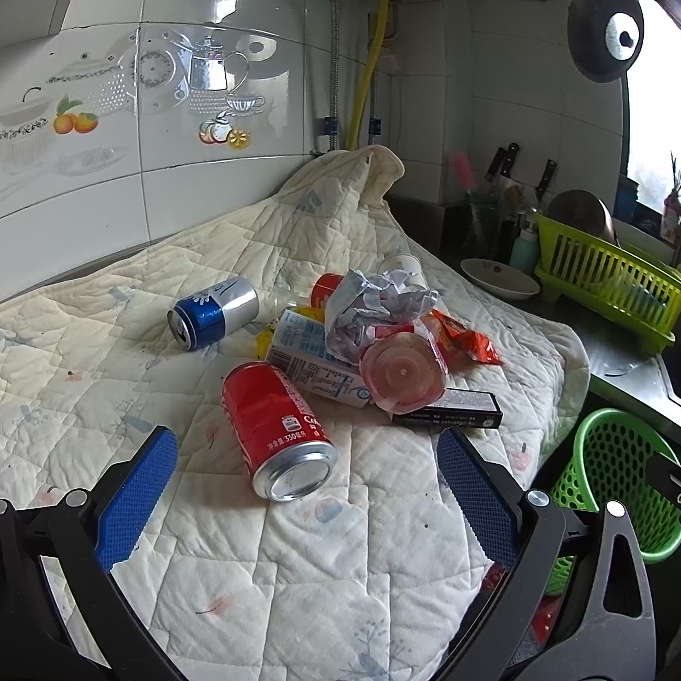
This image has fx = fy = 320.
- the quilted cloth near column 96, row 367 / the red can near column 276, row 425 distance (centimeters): 28.5
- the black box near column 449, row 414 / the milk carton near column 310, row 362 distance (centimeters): 13.9
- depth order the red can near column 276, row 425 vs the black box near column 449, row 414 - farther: black box
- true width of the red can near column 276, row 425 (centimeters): 5.7
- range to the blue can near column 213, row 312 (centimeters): 37.3
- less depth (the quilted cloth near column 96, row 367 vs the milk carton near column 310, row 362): milk carton
